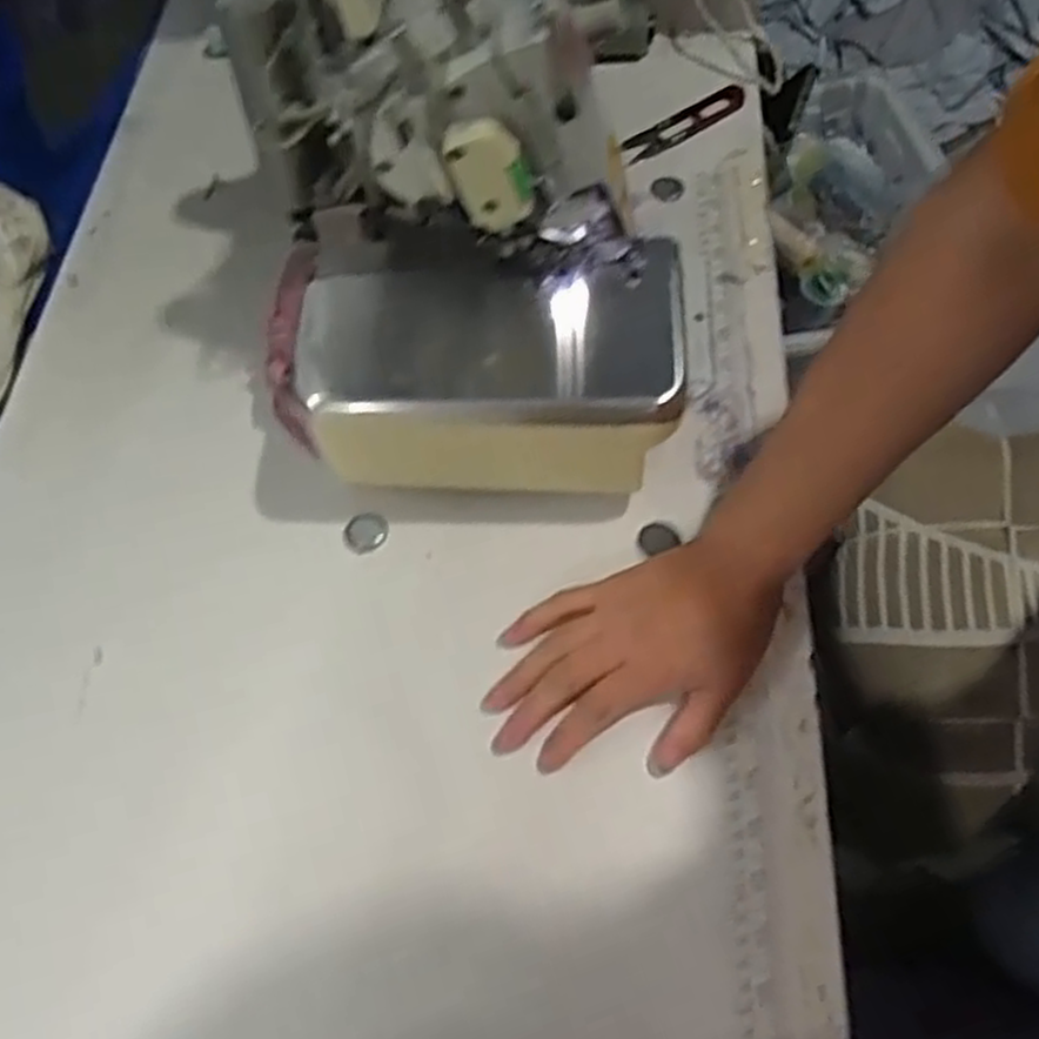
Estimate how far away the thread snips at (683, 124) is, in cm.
75.2
